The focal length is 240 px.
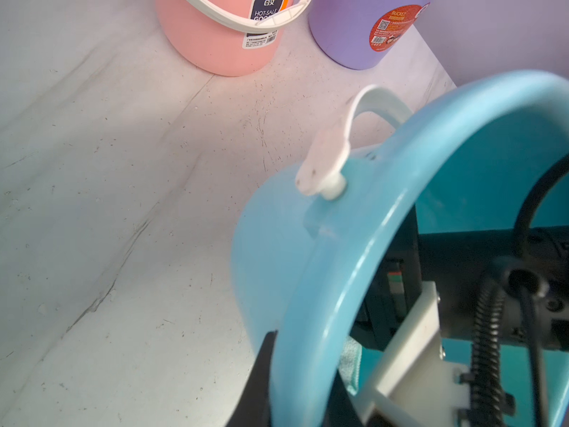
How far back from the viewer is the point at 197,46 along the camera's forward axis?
0.313 meters

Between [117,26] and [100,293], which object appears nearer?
[100,293]

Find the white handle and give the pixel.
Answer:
(368, 104)

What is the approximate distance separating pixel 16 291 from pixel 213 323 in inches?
7.21

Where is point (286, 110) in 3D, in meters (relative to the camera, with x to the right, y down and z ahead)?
(0.004, -0.152, 0.377)

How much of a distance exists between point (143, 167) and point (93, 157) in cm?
5.1

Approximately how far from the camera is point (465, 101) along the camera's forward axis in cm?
6.2

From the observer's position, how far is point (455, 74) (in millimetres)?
558

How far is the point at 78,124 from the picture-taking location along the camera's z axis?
0.296 metres

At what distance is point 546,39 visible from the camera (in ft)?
1.409

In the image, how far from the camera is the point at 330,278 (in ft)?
0.199

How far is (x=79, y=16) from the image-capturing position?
0.332m

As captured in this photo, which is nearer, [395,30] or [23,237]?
[23,237]

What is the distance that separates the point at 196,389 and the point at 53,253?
0.638 ft

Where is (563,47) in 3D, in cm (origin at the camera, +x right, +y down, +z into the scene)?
(53.2, -29.6, 41.8)

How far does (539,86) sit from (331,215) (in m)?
0.076

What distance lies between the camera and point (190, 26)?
0.955 feet

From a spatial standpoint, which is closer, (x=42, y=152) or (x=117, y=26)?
(x=42, y=152)
